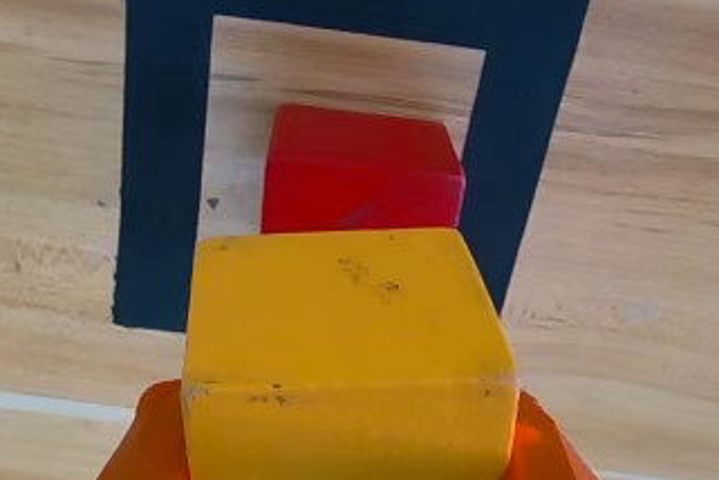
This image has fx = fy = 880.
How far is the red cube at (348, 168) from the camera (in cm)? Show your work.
Physical size: about 3.9 cm
Edges: (267, 168), (462, 168)
Size in the image = 462 - 267 = 195 px
Depth = focal length * physical size / size in the image = 880 * 3.9 / 195 = 17.6 cm
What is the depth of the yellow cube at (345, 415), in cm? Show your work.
Physical size: about 4.2 cm
Edges: (185, 422), (514, 409)
Size in the image = sqrt((514 - 185)^2 + (422 - 409)^2) = 329 px
Depth = focal length * physical size / size in the image = 880 * 4.2 / 329 = 11.2 cm
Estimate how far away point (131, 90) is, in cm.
20.6
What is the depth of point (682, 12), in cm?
19.3
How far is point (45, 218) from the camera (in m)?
0.223
